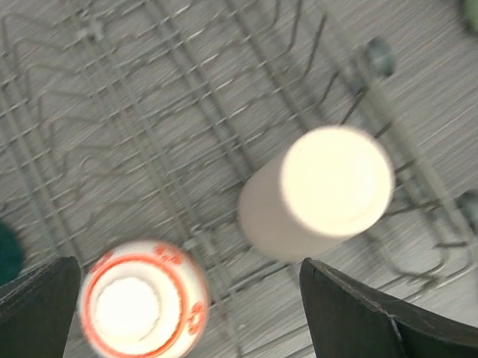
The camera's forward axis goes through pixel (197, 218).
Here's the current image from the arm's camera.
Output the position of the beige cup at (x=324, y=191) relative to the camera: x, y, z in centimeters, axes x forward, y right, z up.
(20.3, 6.7, 1.4)
